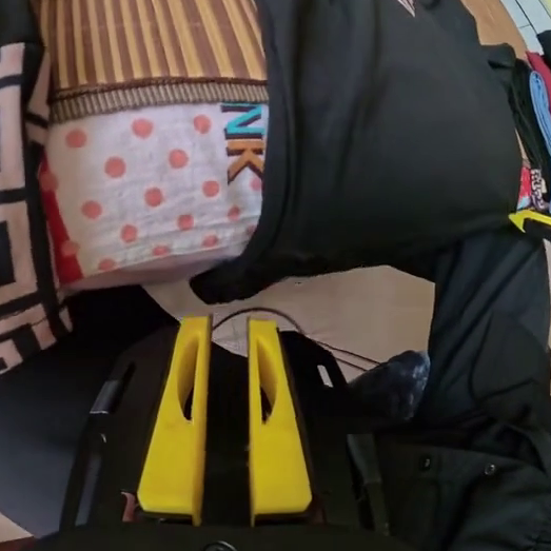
* **the surface at (270, 154) distance to camera:** 6.6 inches
* **the surface at (50, 460) distance from lens:** 3.8 inches
* **larger camera distance the surface at (173, 92) or the surface at (274, 86):** the surface at (274, 86)
* **depth reading for the surface at (275, 252):** 8.9 inches
* **the surface at (50, 460) distance from the surface at (175, 252):** 5.3 inches
* **3D dist the surface at (275, 252) to the surface at (173, 92):** 5.1 inches
* **the surface at (8, 510) distance to camera:** 3.5 inches
* **the surface at (175, 252) depth (from camera):** 6.7 inches
